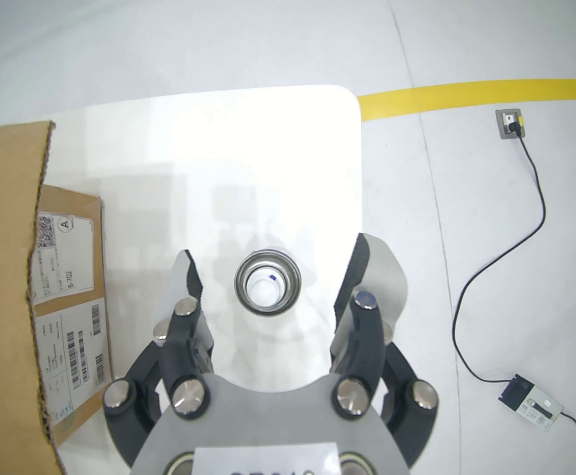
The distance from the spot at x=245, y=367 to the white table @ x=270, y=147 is 24.1 centimeters.
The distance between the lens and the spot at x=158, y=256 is 23.6 centimeters.
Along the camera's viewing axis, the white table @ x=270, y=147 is 23.4 centimeters out.
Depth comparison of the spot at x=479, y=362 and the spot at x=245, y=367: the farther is the spot at x=479, y=362.
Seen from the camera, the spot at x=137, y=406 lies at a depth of 6.4 centimeters.
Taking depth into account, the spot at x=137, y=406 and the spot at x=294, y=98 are 26.7 centimeters apart.
